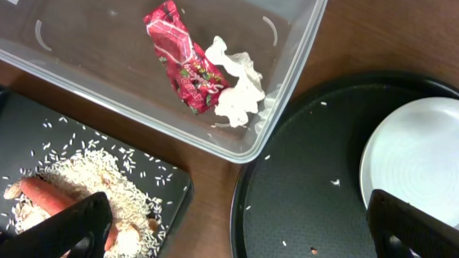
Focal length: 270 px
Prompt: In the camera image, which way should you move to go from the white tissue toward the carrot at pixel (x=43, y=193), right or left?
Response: left

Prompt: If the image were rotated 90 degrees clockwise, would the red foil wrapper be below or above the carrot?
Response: below

